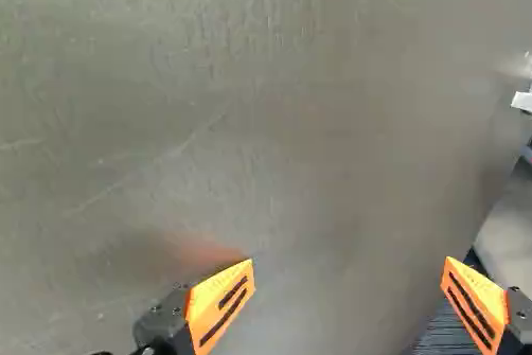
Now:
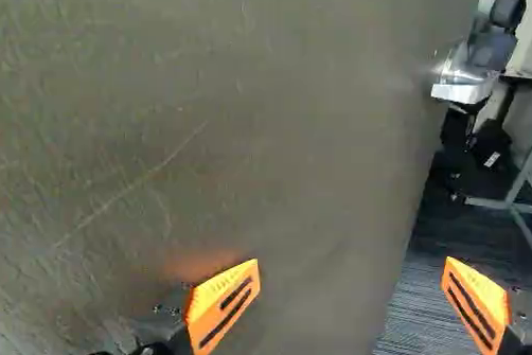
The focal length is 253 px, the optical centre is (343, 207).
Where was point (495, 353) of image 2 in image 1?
on the gripper
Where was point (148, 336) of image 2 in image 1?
on the gripper
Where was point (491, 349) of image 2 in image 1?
on the gripper
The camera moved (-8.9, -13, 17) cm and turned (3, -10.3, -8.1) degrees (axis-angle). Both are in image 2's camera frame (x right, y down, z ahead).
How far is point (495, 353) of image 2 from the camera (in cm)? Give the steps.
Match in image 1: it moves with the camera, so can't triangulate
Depth by eye ≈ 12.2 cm
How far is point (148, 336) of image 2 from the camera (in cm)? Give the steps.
Match in image 1: it moves with the camera, so can't triangulate
Depth by eye ≈ 10.5 cm
